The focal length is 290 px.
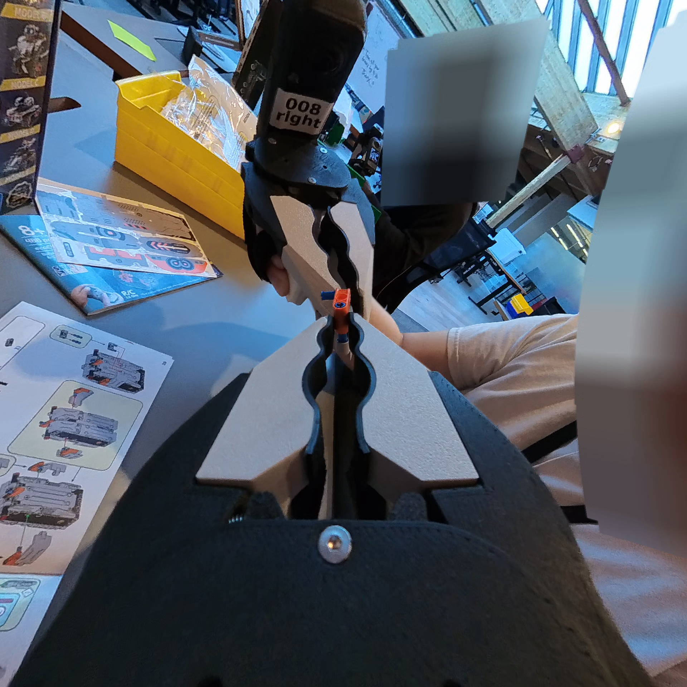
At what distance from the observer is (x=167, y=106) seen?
42.4 centimetres

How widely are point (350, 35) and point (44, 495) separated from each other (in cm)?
33.8

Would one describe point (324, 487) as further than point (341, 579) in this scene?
Yes

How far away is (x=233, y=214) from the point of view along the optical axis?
481 millimetres

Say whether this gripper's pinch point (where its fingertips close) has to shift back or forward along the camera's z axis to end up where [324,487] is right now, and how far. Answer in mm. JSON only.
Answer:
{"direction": "forward", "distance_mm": 187}

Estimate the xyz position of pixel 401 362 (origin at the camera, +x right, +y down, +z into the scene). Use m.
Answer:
(0.020, 0.006, 0.100)

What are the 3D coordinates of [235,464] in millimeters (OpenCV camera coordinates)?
(-25, 28, 68)

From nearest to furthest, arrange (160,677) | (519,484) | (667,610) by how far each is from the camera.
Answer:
(160,677) < (519,484) < (667,610)

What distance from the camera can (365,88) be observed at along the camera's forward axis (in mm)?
3072

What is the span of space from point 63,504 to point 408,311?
2966 millimetres

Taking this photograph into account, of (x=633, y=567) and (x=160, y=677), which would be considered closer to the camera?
(x=160, y=677)

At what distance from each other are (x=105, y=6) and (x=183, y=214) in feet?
12.314

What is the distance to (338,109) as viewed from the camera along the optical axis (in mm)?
1227

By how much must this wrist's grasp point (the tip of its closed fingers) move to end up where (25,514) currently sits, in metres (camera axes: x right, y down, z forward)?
(-0.200, 0.122, 0.029)

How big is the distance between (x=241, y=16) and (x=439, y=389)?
1.310 metres

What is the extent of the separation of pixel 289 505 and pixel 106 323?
0.260 metres

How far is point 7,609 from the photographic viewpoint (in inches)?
6.15

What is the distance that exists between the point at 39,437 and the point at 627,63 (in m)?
7.827

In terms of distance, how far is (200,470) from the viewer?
6.6 centimetres

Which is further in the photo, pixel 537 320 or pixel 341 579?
pixel 537 320

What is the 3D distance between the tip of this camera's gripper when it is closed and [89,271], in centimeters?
30.8

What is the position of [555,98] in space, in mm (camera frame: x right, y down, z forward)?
(3587, -4144, 4877)

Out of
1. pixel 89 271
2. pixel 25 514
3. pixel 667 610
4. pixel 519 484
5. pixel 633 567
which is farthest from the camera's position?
pixel 89 271

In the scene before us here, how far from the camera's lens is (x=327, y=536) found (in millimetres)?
52

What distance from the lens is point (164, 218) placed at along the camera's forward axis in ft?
1.378

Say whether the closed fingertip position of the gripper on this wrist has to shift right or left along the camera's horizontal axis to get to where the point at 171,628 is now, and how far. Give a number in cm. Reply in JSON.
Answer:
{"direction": "left", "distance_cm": 2.4}

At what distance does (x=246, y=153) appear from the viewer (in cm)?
20.1
